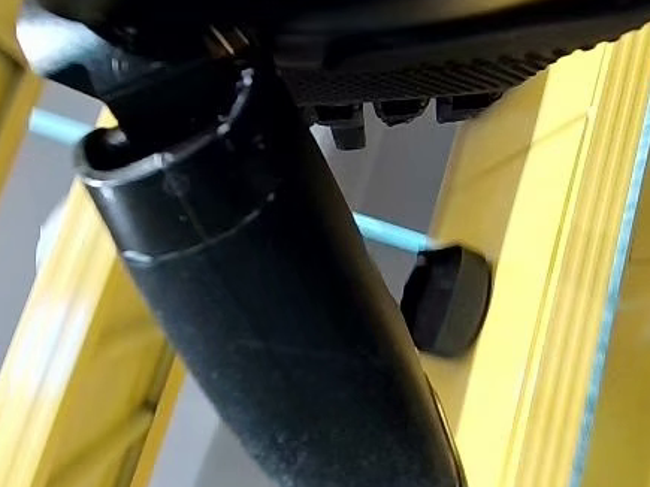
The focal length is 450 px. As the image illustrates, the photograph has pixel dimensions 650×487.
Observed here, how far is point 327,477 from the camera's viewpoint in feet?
0.216

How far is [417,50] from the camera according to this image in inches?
2.18

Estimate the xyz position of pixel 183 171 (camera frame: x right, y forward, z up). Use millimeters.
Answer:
(-15, 49, 8)

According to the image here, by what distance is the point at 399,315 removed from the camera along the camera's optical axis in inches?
2.68

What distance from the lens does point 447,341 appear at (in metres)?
0.465

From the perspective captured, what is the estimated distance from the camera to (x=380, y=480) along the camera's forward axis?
0.068 meters

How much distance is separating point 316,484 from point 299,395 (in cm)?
1.6

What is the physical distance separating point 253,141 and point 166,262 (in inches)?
0.70

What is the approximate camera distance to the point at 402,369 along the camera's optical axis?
0.212ft

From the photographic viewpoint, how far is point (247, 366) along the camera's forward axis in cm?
5.8

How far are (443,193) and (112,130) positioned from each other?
0.754 metres

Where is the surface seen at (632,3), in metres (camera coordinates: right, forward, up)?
(0.037, 0.052, 0.029)

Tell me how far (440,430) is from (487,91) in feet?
0.190

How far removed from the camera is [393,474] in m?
0.068

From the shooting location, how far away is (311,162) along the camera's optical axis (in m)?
0.056

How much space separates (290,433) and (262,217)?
0.098ft

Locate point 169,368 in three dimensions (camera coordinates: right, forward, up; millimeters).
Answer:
(-173, 521, -137)
